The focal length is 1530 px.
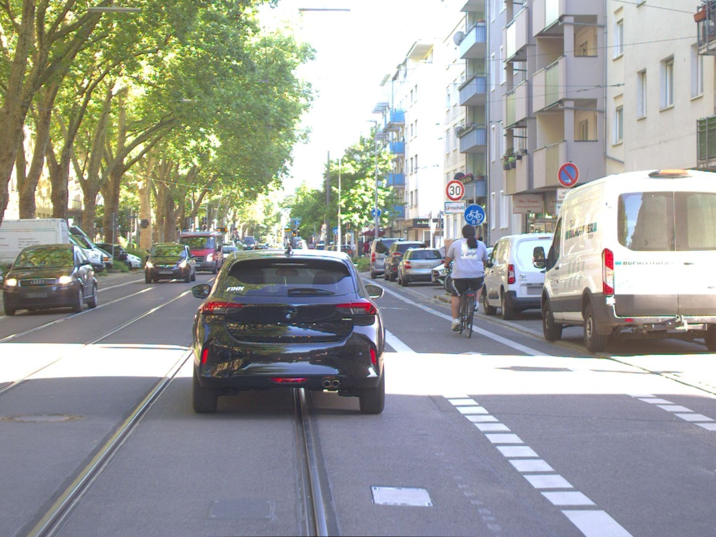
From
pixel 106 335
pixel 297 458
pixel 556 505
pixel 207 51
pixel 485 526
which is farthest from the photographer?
pixel 207 51

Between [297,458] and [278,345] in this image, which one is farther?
[278,345]

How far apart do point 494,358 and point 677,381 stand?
372 centimetres

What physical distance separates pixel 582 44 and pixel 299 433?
133 feet

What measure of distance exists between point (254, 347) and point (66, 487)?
3333 millimetres

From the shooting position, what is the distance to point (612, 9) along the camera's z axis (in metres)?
51.2

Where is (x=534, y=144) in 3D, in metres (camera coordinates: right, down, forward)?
(7.83, -5.49, 68.28)

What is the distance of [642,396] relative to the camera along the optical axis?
15.7 m

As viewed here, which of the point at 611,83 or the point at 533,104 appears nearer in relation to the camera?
the point at 611,83

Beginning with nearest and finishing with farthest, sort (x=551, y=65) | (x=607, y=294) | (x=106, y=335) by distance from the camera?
(x=607, y=294) → (x=106, y=335) → (x=551, y=65)

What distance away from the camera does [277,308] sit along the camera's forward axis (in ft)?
41.7

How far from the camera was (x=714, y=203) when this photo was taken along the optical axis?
22644 millimetres

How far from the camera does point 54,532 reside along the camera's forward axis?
8080 millimetres

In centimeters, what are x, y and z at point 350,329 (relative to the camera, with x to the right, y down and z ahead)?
(-7, 50, 1273)

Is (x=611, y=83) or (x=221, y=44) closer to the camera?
(x=611, y=83)

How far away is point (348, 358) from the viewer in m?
12.9

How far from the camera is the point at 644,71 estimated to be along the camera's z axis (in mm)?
46960

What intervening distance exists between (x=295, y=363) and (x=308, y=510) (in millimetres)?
3772

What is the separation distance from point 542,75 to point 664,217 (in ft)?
126

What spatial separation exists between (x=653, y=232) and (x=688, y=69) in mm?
21582

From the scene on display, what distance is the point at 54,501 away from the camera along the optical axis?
9110 millimetres

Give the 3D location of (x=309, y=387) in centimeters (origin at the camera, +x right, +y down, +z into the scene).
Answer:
(-40, 97, 1262)

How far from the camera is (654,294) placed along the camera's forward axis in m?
21.0
